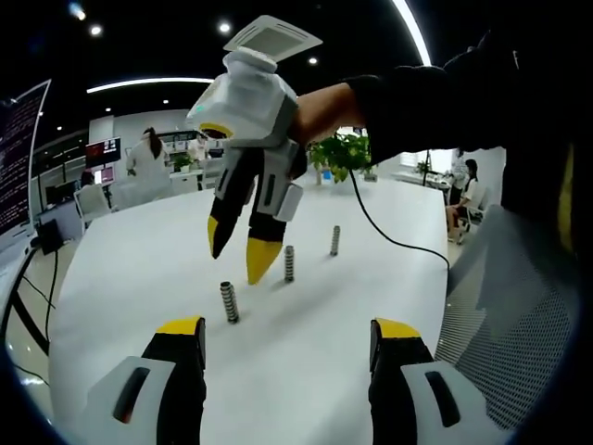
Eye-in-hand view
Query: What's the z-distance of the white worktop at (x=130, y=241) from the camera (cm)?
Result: 40.9
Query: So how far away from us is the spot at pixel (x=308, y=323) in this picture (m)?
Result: 0.218
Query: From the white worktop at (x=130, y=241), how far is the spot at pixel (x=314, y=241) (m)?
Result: 0.502
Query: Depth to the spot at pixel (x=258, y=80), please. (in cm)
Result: 10.7
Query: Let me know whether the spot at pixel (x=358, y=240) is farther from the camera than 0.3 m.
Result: Yes.
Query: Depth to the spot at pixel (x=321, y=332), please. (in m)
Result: 0.204
